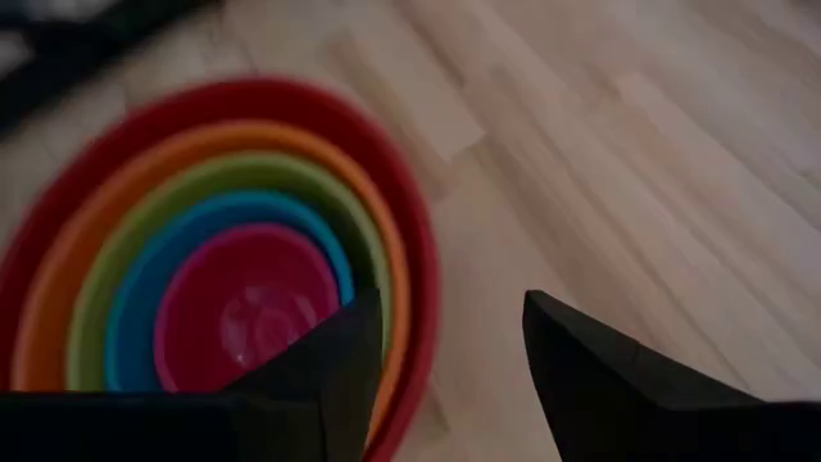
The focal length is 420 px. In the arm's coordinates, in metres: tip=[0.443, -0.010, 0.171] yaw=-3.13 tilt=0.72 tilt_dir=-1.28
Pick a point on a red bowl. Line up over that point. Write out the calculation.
Red bowl: pixel (258, 100)
Spot straight below the gripper: (492, 345)
Gap right in the image ≈ -0.128 m
Gap up in the image ≈ 0.141 m
Image right, in the arm's axes = (cos(yaw), sin(yaw)) = (cos(-3.13), sin(-3.13)) = (-1.000, -0.012)
Image up, in the arm's axes = (-sin(yaw), cos(yaw)) = (0.012, -1.000)
Move = gap right · image right + gap up · image up = -0.128 · (-1.000, -0.012) + 0.141 · (0.012, -1.000) = (0.130, -0.139) m
Target = tip + move = (0.443, -0.010) + (0.130, -0.139) = (0.573, -0.149) m
Length of the move = √(0.130² + (-0.139)²) = 0.190 m
Already lined up (within 0.02 m)? 0.190 ≥ 0.02, so no
